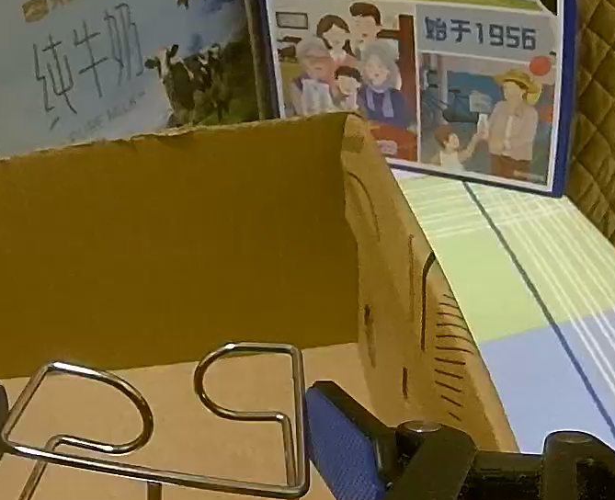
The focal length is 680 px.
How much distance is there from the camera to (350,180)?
10.78 inches

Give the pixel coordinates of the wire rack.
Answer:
(153, 474)

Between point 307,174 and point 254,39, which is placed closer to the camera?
point 307,174

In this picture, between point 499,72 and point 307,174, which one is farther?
point 499,72

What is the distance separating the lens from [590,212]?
58.3 cm

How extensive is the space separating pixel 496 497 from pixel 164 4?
0.406m

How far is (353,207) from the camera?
0.897ft

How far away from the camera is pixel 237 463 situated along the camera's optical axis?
0.293 metres

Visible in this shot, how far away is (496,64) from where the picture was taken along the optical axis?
0.424 m

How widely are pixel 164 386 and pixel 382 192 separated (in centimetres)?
16.3

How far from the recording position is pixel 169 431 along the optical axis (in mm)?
308

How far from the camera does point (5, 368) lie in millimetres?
330

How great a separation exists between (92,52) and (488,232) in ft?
0.875

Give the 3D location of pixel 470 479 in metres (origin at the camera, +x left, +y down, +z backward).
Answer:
(-0.023, 0.031, -0.088)

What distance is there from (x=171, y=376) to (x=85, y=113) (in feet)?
0.532

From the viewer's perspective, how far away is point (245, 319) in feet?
1.091

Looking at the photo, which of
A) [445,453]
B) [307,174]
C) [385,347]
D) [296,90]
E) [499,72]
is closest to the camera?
[445,453]

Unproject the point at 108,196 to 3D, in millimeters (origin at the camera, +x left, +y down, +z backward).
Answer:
(84, -23, -282)
